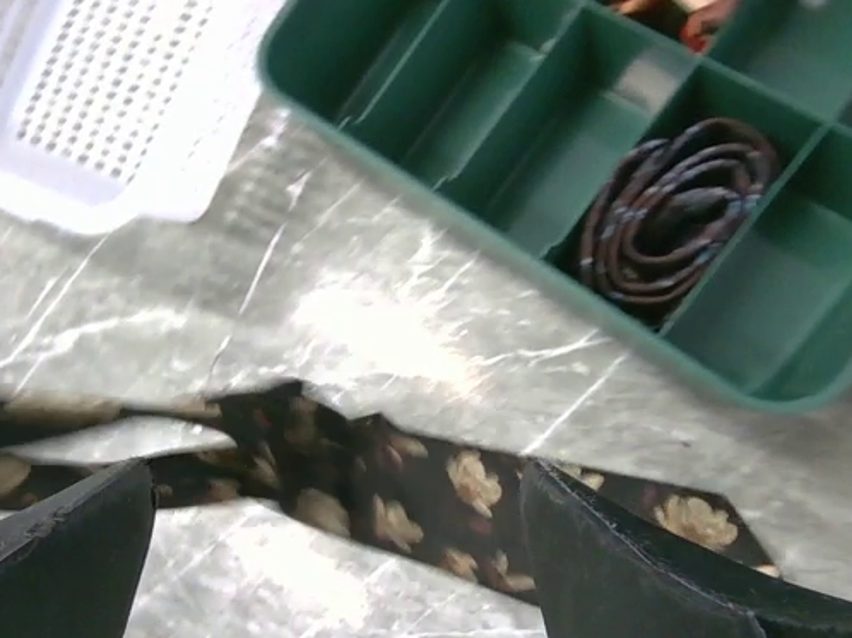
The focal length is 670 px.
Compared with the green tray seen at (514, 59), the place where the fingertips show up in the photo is lower.
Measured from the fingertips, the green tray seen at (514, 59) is 323 millimeters away.
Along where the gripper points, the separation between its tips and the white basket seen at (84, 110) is 371 millimeters.
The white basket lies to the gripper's left.
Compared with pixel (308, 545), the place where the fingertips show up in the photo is higher.
